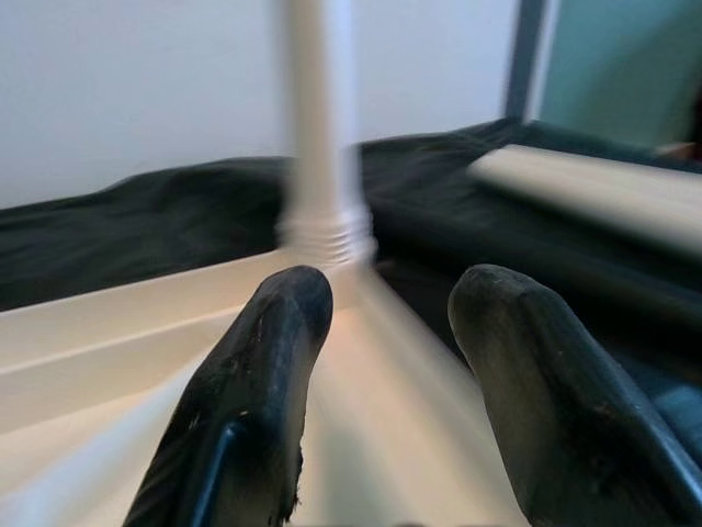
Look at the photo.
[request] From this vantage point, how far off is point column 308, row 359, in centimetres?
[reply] roughly 7.8cm
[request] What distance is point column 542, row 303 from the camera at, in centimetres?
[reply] roughly 7.3cm
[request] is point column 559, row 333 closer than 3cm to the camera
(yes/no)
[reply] no
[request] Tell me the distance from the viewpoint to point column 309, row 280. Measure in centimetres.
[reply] roughly 9.2cm
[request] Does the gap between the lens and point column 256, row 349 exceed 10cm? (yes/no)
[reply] no
